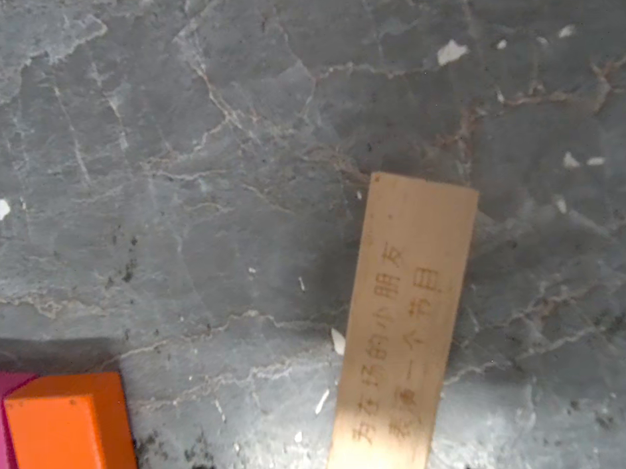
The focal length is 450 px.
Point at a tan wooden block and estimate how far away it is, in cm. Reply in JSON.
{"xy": [417, 225], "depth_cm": 10.2}
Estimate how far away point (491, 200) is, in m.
0.112
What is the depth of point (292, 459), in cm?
13.2
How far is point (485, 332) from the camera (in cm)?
11.7
